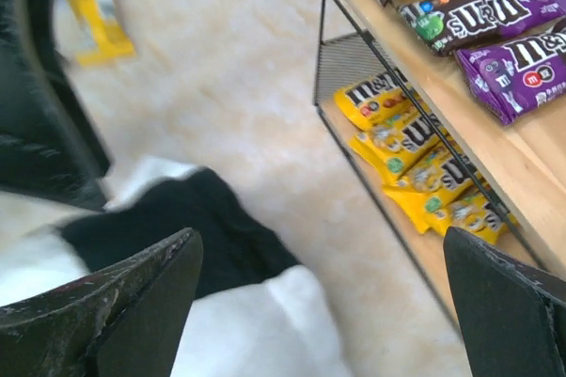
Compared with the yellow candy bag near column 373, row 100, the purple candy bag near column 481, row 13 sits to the right in the photo.
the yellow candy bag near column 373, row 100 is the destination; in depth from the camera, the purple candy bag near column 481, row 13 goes farther
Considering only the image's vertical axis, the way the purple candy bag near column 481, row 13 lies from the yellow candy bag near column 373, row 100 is up.
